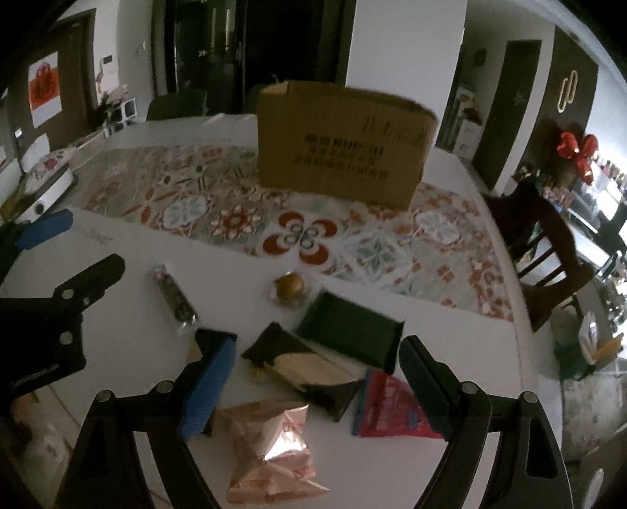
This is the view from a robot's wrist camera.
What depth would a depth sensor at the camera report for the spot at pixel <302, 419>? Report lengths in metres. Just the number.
0.147
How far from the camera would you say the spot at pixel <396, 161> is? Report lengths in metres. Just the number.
0.279
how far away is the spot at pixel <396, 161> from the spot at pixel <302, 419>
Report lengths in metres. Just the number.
0.301
